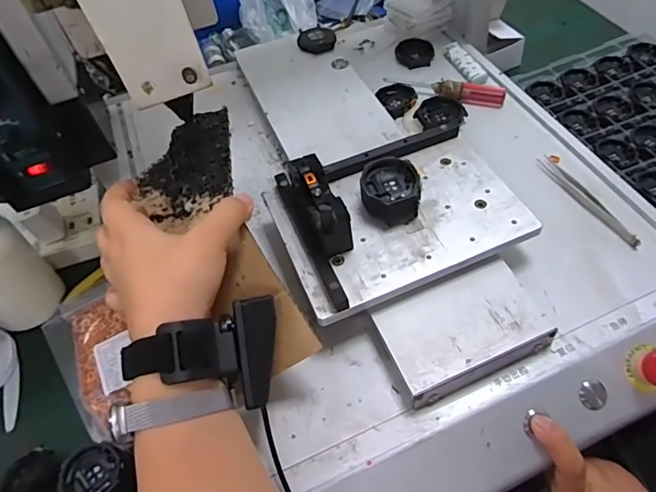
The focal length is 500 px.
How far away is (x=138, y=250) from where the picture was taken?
0.32 meters

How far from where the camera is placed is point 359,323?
405 mm

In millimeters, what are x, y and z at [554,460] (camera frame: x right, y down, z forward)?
(161, 152, 341)

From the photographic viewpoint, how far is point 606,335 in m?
0.37

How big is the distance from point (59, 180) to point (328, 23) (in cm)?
58.0

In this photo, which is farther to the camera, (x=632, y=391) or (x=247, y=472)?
(x=632, y=391)

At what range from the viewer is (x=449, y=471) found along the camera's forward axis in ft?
1.13

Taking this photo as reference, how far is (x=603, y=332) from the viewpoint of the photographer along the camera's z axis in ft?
1.22

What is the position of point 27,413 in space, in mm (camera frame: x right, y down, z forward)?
(-316, 177, 555)

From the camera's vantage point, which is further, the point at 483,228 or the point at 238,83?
the point at 238,83

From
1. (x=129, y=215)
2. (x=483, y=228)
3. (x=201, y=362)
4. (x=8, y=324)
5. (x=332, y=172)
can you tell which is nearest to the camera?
(x=201, y=362)

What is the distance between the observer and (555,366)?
0.36m

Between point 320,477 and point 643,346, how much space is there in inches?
10.35

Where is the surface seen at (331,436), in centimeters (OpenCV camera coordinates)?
(0.4, 13.5, 35.5)

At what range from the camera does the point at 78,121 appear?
53.0cm

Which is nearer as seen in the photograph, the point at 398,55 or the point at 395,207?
the point at 395,207

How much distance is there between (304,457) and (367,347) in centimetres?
9.2

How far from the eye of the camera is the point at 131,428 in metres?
0.28

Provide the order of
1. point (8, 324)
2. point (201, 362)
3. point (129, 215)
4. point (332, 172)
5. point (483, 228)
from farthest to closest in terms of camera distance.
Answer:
point (8, 324), point (332, 172), point (483, 228), point (129, 215), point (201, 362)

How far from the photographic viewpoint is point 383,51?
63.8 centimetres

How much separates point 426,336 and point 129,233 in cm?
21.8

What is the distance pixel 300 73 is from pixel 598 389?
457mm

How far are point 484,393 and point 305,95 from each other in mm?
375
